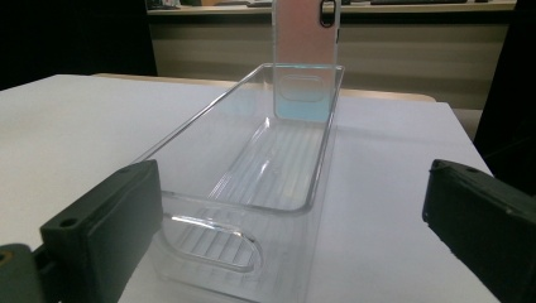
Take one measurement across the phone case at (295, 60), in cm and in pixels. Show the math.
Real size ≈ 7.1 cm
Edge pixels: (274, 60), (335, 60)
Size in the image = 335 − 274 = 61 px
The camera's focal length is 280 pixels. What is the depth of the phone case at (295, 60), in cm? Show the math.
Depth = focal length × real size / size in the image = 280 × 7.1 / 61 = 32.6 cm
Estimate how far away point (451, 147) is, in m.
0.29
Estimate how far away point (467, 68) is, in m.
1.35
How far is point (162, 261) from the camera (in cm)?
17.1
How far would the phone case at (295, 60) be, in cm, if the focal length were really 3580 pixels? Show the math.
Depth = focal length × real size / size in the image = 3580 × 7.1 / 61 = 416.7 cm
